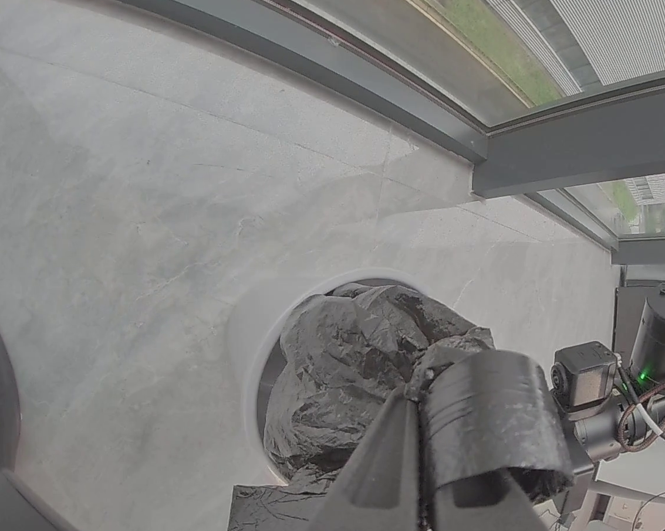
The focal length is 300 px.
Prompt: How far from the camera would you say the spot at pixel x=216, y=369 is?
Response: 43.7 cm

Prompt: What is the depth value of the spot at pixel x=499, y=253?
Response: 74.0 cm

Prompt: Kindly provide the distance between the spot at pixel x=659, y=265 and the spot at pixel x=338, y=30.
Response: 222.7 cm

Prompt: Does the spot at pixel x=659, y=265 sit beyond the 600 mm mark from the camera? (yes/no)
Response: Yes

